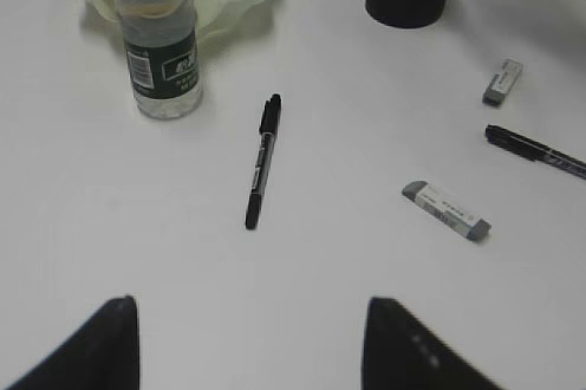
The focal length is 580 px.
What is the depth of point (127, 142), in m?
0.485
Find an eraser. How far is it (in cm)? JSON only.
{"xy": [431, 199], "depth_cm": 42.3}
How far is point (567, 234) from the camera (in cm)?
41.0
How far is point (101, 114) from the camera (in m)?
0.510
